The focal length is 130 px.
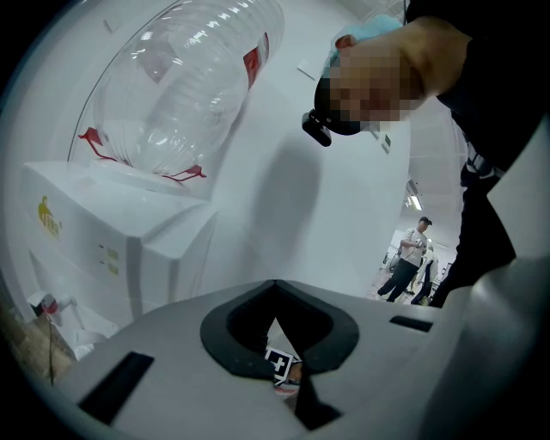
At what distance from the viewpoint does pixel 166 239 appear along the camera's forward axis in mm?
92

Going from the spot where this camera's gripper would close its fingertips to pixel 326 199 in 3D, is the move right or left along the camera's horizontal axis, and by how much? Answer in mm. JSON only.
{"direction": "right", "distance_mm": 176}

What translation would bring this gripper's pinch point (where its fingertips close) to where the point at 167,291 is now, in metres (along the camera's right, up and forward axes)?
(-0.091, -0.003, -0.034)

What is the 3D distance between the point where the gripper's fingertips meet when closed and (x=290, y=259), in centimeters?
33.9

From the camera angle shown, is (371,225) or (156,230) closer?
(156,230)

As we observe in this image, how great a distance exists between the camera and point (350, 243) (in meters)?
0.522

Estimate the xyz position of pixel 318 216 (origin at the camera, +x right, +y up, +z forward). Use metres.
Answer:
(0.155, 0.007, 0.440)

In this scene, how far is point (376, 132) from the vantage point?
479 millimetres

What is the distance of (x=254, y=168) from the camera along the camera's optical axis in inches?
13.50

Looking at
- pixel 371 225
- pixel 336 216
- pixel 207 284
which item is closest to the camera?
pixel 207 284

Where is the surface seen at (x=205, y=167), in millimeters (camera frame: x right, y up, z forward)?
(-177, 134, 299)

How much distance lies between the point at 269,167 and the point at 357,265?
24.88 inches

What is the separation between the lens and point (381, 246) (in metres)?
0.633

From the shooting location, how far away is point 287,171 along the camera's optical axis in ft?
1.229

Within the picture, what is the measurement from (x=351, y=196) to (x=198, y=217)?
52.8 cm

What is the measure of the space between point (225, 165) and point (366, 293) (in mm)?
1053

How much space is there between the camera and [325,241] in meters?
0.470

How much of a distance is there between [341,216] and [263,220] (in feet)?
1.027

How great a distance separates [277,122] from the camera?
1.100ft

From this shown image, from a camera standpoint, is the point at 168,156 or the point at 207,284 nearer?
the point at 168,156

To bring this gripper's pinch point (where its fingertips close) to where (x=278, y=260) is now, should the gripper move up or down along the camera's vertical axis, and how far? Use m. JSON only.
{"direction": "down", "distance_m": 0.087}

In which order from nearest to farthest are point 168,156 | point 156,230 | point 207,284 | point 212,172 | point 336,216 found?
point 156,230 → point 168,156 → point 212,172 → point 207,284 → point 336,216

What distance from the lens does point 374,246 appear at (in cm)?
60.1

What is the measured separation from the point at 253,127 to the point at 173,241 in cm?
35.6

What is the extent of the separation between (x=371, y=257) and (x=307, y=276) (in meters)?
0.444

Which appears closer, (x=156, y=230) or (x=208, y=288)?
(x=156, y=230)

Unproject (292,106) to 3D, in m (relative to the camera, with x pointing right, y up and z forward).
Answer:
(0.059, 0.365, 0.338)
